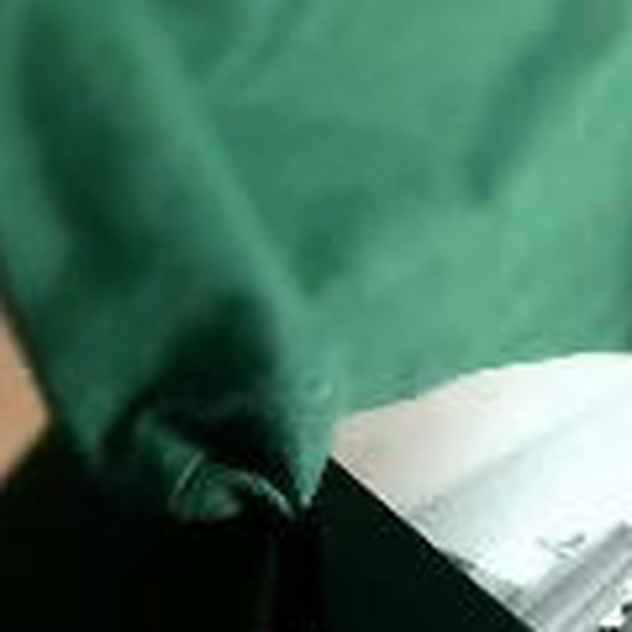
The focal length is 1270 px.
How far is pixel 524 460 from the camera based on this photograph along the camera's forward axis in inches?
24.73

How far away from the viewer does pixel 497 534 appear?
2.040 feet

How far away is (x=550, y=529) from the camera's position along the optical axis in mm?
690

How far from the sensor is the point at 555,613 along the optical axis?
2.342 ft

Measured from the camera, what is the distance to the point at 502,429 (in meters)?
0.59

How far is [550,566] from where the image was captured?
70.5cm

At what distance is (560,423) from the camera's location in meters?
0.66

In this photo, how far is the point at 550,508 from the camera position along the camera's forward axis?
0.67 meters
